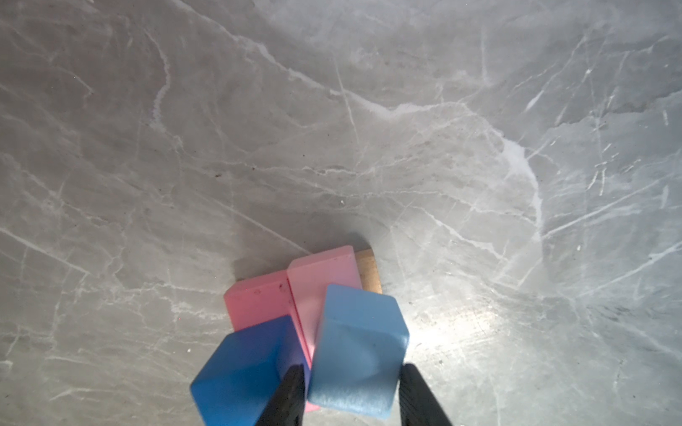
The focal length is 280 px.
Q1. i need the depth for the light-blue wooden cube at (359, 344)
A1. 3.6 inches

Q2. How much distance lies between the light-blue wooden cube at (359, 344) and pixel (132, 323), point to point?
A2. 5.4 inches

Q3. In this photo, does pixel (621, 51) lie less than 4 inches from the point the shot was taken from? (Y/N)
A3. N

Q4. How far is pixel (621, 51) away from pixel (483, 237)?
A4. 4.1 inches

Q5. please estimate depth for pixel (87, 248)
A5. 6.0 inches

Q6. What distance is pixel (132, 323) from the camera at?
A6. 6.2 inches

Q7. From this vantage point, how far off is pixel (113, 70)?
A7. 5.5 inches

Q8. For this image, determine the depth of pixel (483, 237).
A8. 5.7 inches

